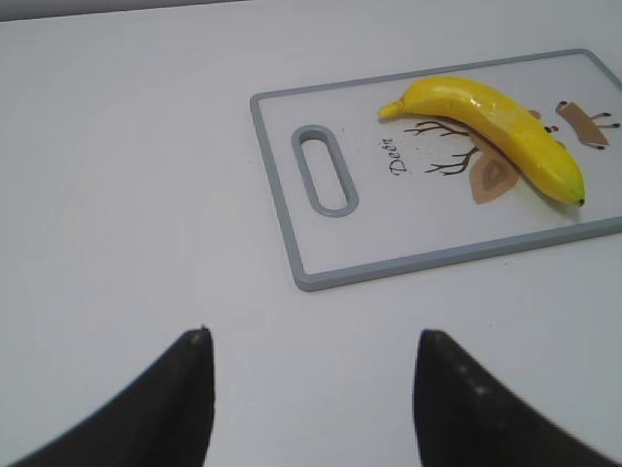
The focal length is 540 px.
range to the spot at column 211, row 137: 49.7 cm.
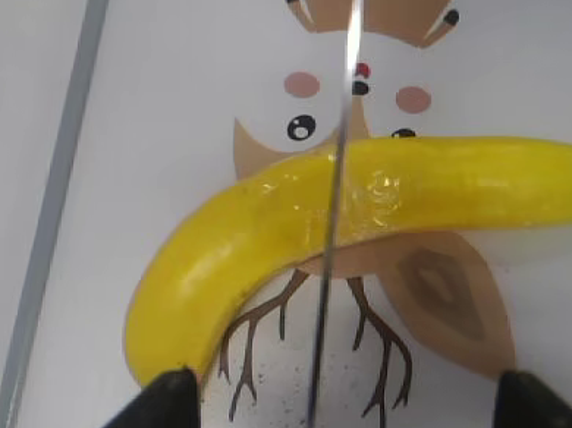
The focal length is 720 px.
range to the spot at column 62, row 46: 28.7 cm.
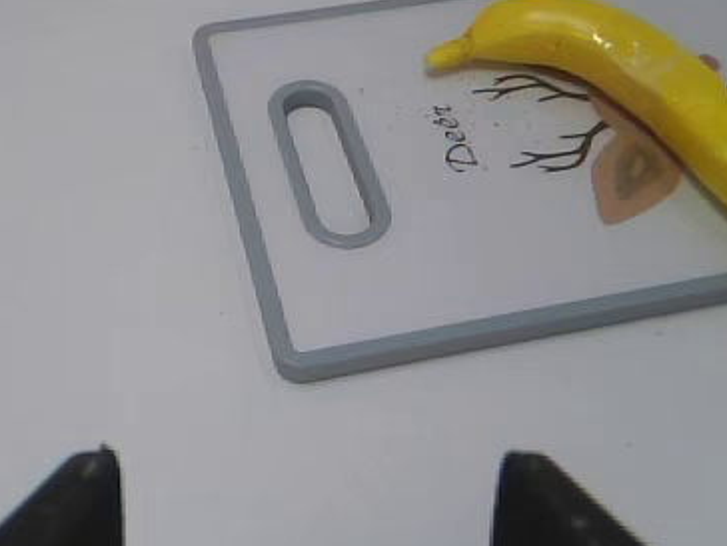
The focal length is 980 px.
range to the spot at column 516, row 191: 45.7 cm.
